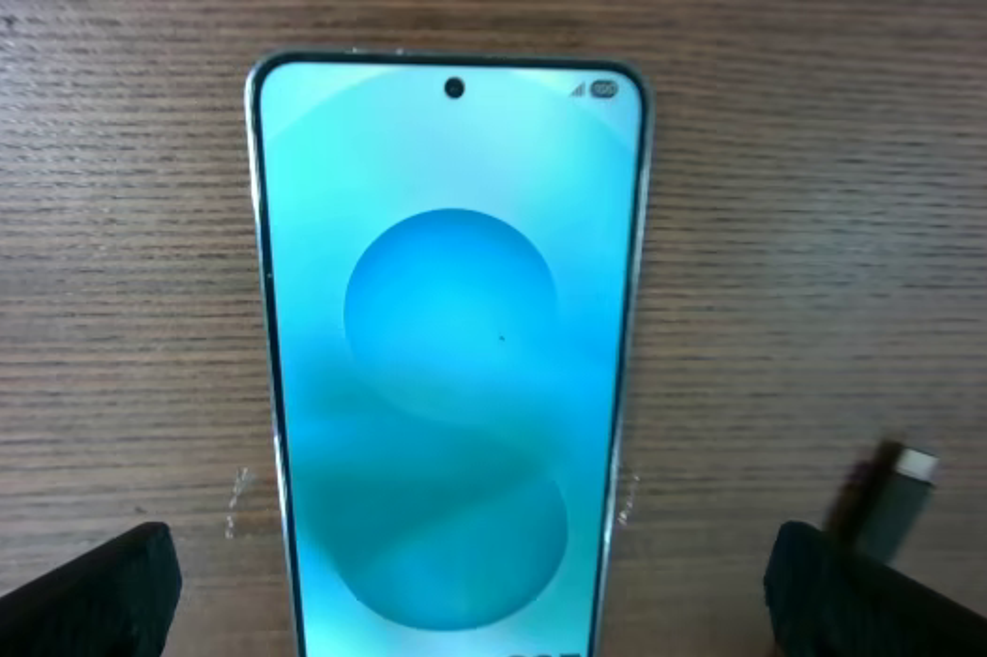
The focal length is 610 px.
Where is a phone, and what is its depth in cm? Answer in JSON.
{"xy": [449, 168], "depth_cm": 11.1}
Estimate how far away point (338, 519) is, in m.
0.13
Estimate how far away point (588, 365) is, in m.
0.12
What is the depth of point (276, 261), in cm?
11.2
